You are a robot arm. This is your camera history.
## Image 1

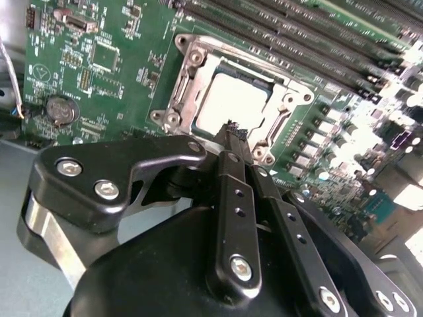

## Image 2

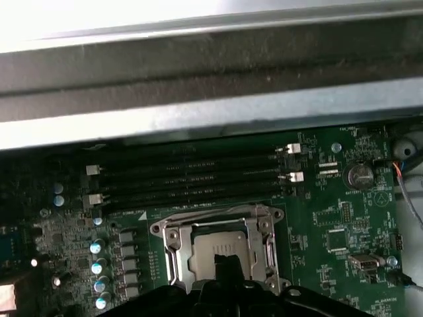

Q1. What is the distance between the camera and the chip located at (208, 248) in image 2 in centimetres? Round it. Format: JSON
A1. {"answer_cm": 19}

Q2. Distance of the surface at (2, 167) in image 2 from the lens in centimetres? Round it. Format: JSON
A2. {"answer_cm": 20}

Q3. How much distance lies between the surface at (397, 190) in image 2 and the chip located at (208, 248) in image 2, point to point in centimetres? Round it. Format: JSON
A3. {"answer_cm": 17}

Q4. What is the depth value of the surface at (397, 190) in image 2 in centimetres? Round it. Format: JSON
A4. {"answer_cm": 23}

